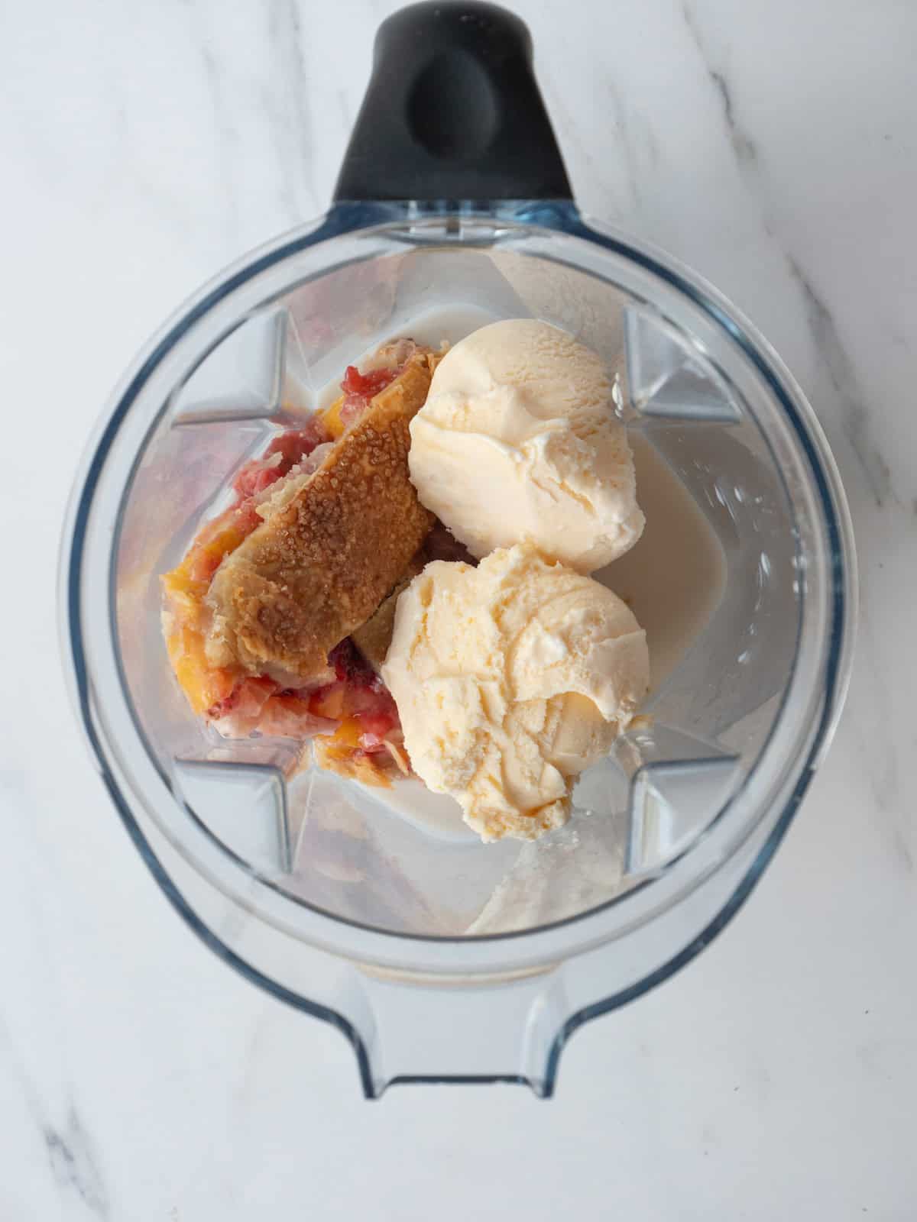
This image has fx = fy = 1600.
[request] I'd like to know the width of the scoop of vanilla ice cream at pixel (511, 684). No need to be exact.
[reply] 73 mm.
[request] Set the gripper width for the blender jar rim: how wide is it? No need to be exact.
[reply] 191 mm.
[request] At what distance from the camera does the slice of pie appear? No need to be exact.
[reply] 401 mm.
